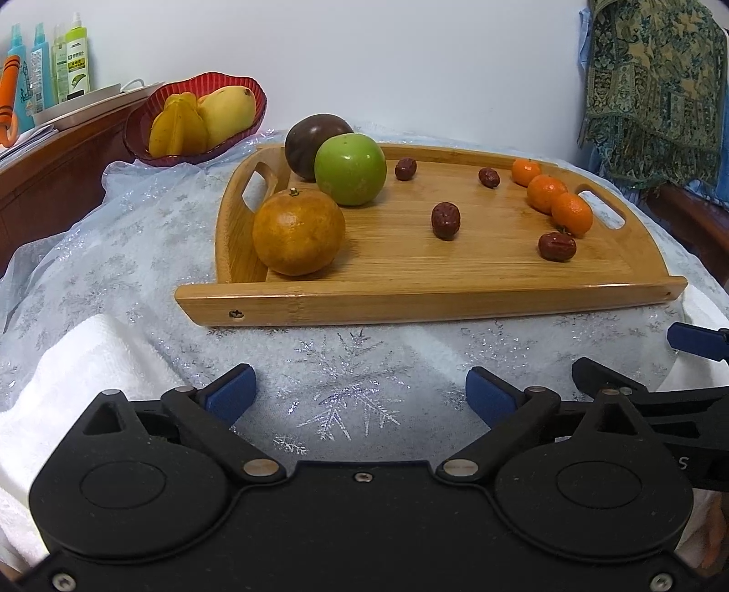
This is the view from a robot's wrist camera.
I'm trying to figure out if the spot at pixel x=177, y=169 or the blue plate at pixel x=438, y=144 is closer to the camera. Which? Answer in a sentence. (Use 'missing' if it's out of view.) missing
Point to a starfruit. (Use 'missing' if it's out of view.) x=178, y=125
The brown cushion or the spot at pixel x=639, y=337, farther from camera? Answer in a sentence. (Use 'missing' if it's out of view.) missing
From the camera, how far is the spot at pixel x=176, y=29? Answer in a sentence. The camera is 46.3 cm from the spot at pixel x=176, y=29.
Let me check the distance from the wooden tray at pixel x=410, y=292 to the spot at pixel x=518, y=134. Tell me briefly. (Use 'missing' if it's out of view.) Straight line: 70.6 cm.
